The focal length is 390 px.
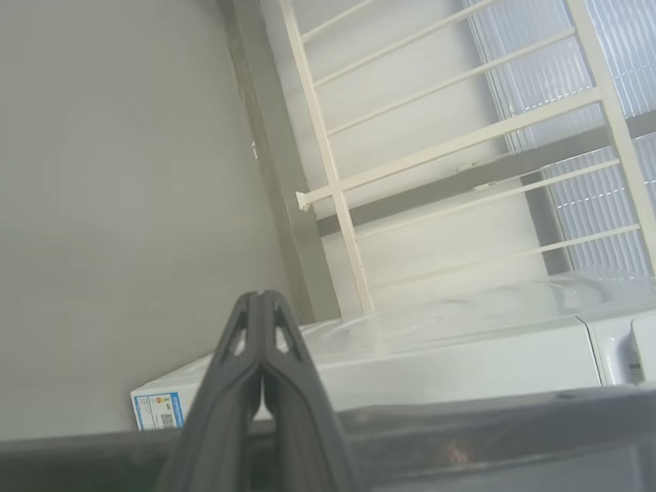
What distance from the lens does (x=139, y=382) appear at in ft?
2.090

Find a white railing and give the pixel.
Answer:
(461, 145)

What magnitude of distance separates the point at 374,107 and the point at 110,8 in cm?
71.8

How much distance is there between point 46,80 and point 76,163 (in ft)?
0.520

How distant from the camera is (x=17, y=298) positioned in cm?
48.7

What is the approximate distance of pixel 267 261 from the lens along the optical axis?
43.68 inches

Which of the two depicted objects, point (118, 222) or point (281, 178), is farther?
point (281, 178)

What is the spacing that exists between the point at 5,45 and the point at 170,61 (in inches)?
17.07

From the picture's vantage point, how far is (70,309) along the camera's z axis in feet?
1.825

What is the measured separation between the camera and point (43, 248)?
1.765ft

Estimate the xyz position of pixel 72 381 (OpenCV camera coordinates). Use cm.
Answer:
(-38.2, 20.5, 53.2)

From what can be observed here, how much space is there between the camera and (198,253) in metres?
0.856

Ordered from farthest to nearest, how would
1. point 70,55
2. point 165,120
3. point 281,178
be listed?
1. point 281,178
2. point 165,120
3. point 70,55

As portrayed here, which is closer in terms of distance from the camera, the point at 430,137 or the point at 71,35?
the point at 71,35

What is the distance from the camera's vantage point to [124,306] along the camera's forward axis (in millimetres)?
646

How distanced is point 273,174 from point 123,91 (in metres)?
0.494

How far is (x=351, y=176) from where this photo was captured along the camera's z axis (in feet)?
3.866

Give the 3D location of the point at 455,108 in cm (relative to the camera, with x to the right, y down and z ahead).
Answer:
(33.7, -36.8, 107.0)
